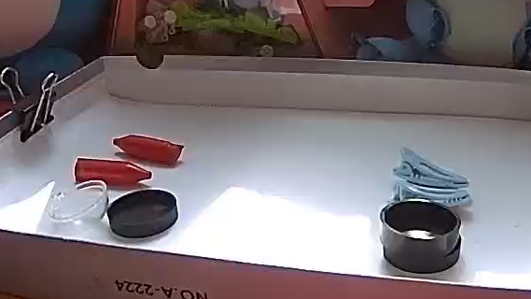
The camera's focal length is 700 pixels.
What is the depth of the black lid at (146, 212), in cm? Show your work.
True size ≈ 3.3 cm
Edges: (109, 223), (177, 205)
Size in the image = √((177 − 109)² + (223 − 205)²) = 70 px
Distance from the camera = focal length × true size / size in the image = 700 × 3.3 / 70 = 33.0 cm
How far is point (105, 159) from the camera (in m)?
0.385
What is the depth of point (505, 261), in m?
0.287
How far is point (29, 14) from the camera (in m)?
0.473
